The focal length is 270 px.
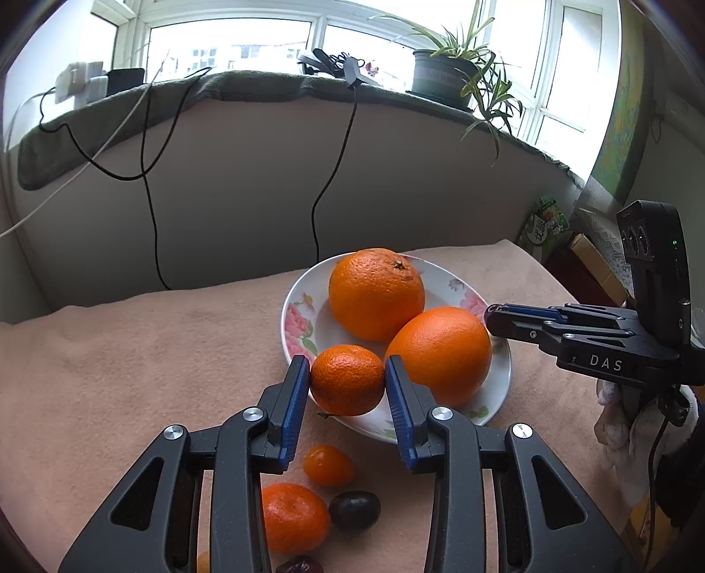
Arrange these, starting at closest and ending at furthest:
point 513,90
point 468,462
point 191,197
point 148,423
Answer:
point 468,462 → point 148,423 → point 191,197 → point 513,90

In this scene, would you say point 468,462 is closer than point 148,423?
Yes

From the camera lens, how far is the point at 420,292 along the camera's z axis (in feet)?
0.624

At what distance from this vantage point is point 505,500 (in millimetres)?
50

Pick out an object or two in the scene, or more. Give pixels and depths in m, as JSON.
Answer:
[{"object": "flowered white plate", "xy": [294, 318], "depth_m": 0.183}, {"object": "small mandarin", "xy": [347, 380], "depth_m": 0.109}, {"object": "small orange fruit", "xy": [328, 464], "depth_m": 0.122}, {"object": "potted plant", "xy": [445, 74], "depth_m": 0.352}, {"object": "dark plum", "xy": [354, 509], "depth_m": 0.102}]

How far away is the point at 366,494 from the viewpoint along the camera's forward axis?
11.0cm

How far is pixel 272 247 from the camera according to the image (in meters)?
0.384

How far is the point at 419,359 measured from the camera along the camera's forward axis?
140 mm

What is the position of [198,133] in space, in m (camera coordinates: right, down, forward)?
(-0.172, -0.184, 0.237)

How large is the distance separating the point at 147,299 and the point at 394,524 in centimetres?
26.0

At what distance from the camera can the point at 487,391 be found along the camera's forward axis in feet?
0.532

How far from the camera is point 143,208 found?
256 millimetres

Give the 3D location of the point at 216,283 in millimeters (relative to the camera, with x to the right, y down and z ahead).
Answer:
(-198, -15, 377)

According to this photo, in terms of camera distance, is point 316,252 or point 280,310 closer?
point 280,310

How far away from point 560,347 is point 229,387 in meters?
0.203

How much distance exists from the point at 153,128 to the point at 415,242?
48.6 cm

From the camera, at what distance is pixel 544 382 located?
0.200 meters

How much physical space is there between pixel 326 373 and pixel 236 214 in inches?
11.42
